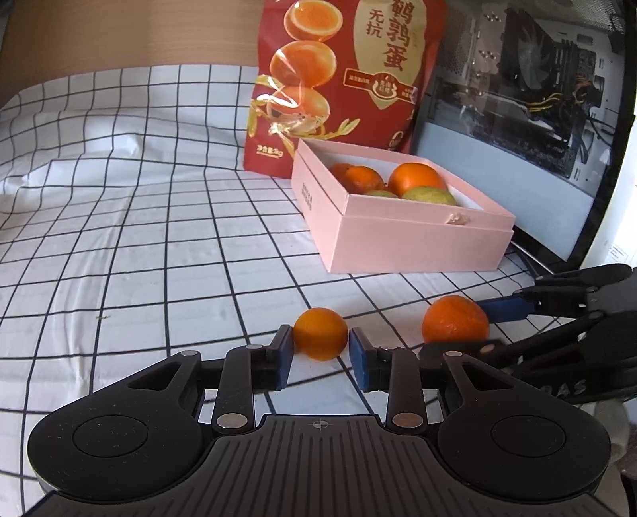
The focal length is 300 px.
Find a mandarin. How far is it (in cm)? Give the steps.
Pixel: (319, 333)
Opposite edges: (298, 318), (344, 348)
Apparent size = √((344 − 298)² + (348 − 318)²) = 55 px
Actual size ≈ 2.8 cm
Depth = focal length × actual size / apparent size = 300 × 2.8 / 55 = 15.3 cm
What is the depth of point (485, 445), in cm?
4.7
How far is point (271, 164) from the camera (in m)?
0.409
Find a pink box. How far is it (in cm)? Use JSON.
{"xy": [361, 234], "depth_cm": 22.0}
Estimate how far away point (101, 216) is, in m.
0.254
